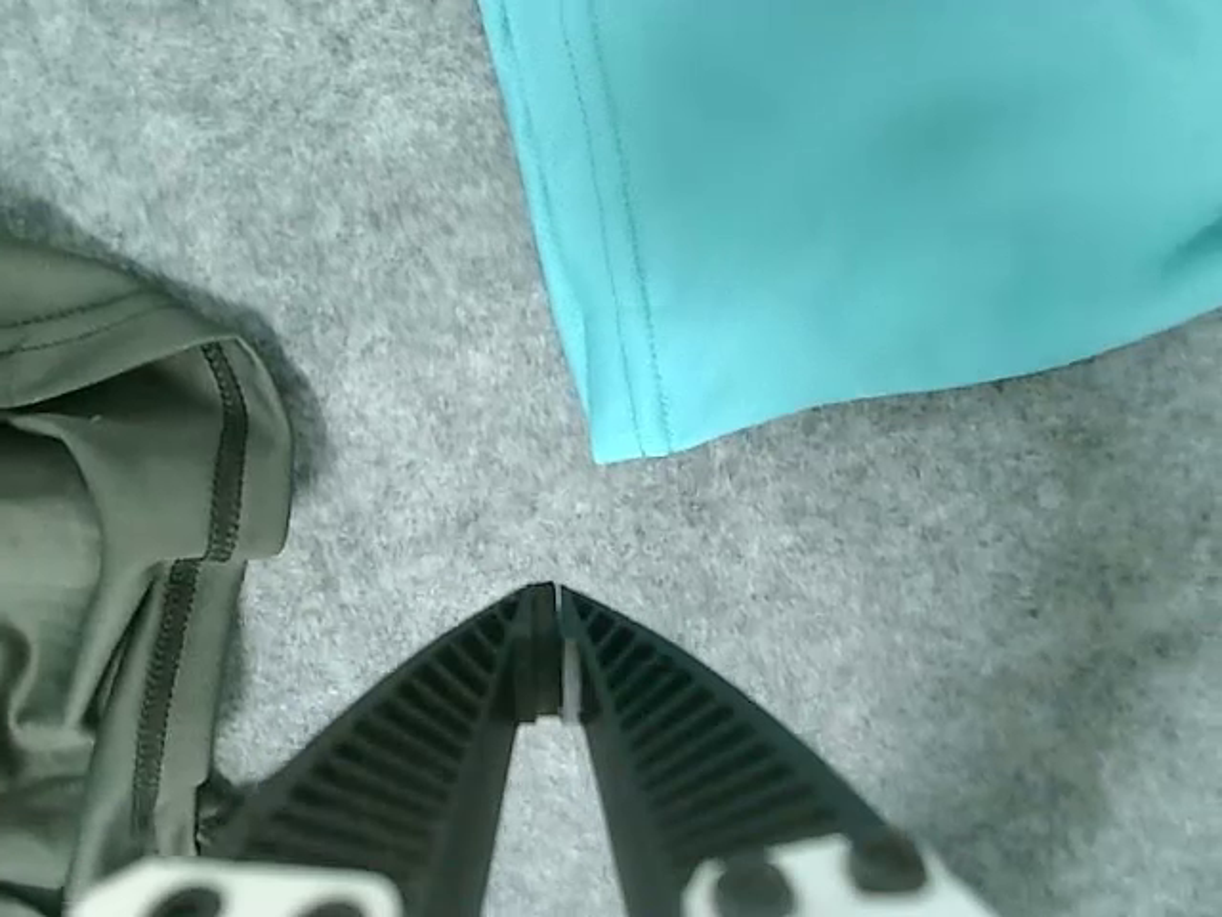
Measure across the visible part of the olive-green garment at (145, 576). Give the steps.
True size ≈ 15.1 cm
Endpoints: (145, 285), (145, 853)
Size in the image = 853 - 285 = 568 px
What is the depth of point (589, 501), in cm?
22.5
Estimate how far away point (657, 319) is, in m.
0.208
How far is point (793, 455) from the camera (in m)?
0.220
